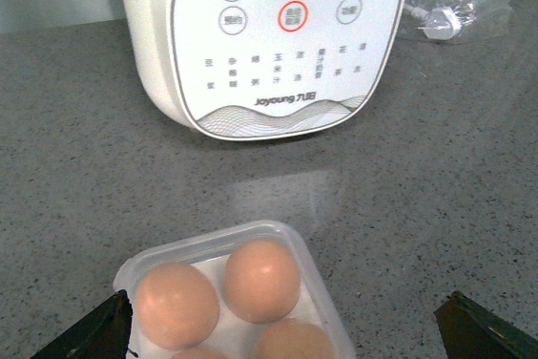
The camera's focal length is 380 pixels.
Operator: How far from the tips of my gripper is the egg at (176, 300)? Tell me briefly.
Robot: About 0.084 metres.
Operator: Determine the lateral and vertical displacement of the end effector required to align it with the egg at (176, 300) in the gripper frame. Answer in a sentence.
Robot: It's 0.042 metres to the left and 0.047 metres down in the gripper's frame.
